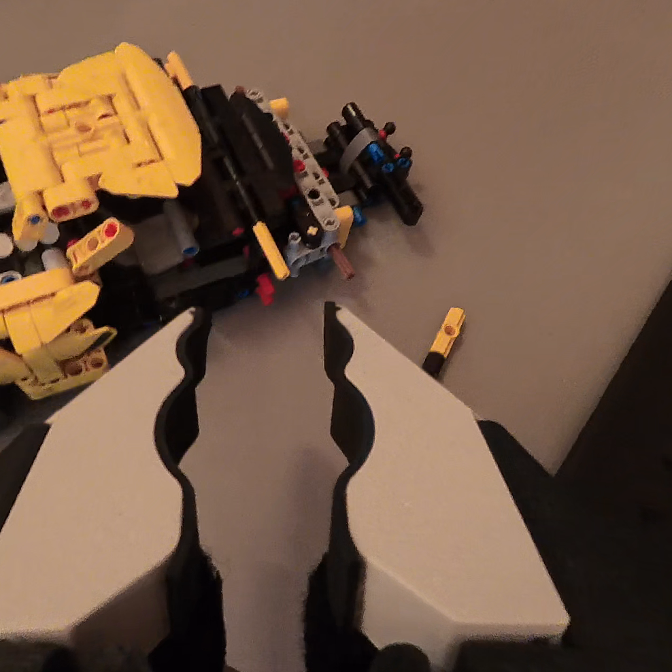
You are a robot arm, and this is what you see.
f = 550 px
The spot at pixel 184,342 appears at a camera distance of 11 cm.
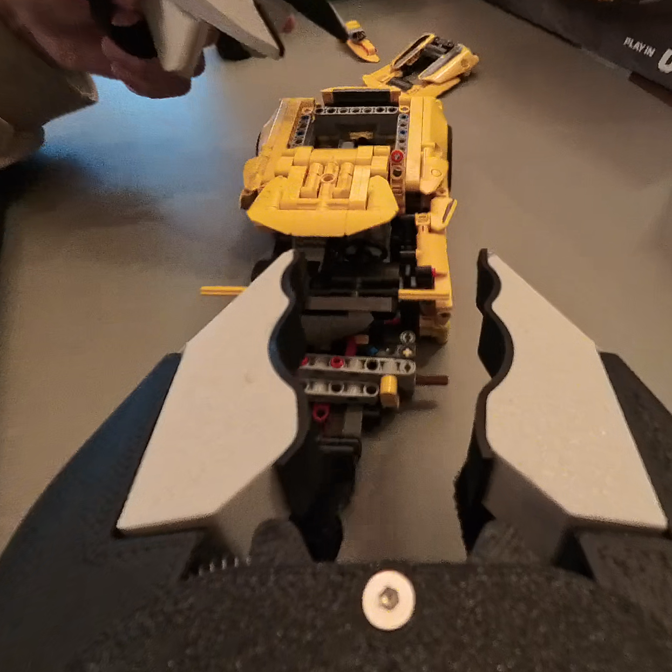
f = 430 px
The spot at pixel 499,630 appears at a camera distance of 5 cm.
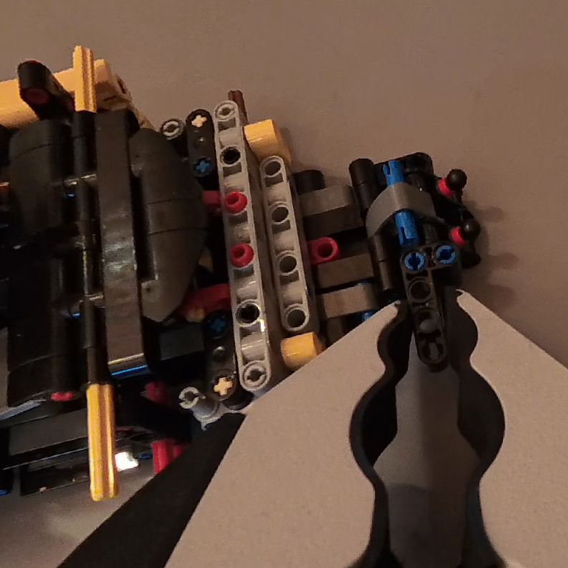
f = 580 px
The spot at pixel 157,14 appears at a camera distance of 25 cm.
